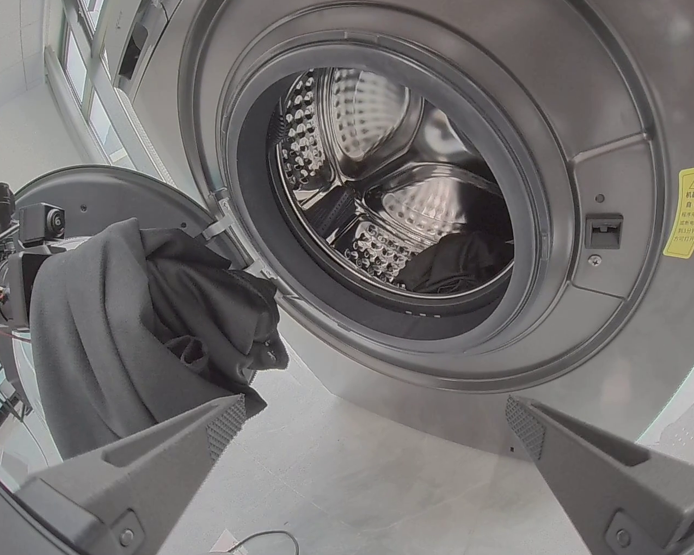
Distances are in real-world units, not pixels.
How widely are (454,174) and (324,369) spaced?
44.3cm

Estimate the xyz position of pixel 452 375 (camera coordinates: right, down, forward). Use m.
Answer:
(0.128, 0.123, 0.327)

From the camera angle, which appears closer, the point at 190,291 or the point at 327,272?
the point at 190,291

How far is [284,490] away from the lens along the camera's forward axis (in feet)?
1.744

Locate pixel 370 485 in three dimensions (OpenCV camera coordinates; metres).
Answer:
(0.040, 0.406, 0.482)

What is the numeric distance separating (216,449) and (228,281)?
0.140 meters

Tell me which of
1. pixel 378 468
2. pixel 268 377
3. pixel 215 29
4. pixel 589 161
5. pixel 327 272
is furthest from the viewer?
pixel 268 377

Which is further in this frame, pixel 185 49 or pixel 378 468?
pixel 378 468

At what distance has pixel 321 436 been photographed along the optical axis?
61.4cm

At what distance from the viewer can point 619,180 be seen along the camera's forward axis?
101mm

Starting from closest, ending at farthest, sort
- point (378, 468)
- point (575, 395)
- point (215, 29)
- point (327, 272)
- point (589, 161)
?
point (589, 161), point (215, 29), point (575, 395), point (327, 272), point (378, 468)

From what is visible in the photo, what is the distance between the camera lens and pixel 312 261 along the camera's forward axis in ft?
1.301

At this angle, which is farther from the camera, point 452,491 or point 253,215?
point 452,491

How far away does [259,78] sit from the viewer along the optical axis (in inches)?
7.08

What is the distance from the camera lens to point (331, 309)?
37.8cm

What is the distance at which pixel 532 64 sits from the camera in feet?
0.308

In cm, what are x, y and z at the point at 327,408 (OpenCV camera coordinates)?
(-5.1, 32.5, 66.8)

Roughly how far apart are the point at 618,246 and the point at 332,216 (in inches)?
17.09

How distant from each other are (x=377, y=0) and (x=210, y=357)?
0.787 ft

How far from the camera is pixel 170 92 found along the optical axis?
24.5cm

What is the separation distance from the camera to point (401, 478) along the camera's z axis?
1.543ft

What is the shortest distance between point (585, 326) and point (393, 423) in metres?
0.492
